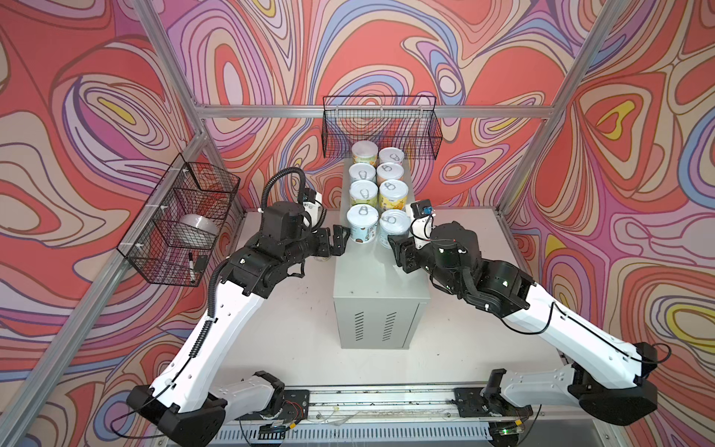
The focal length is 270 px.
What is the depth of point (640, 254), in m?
0.653
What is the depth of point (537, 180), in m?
1.056
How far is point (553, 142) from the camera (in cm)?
96.1
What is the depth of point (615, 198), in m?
0.716
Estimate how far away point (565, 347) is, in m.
0.420
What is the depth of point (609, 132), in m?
0.733
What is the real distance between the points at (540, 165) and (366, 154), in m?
0.710
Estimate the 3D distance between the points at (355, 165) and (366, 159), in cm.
3.6
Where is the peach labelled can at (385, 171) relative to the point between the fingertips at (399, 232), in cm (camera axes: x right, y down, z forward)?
-2.2, -17.4, 12.0
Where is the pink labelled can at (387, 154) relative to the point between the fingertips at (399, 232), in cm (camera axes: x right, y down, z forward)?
-1.3, -23.4, 16.9
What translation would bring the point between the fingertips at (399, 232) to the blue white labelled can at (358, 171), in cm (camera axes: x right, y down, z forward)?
-9.8, -17.3, 11.8
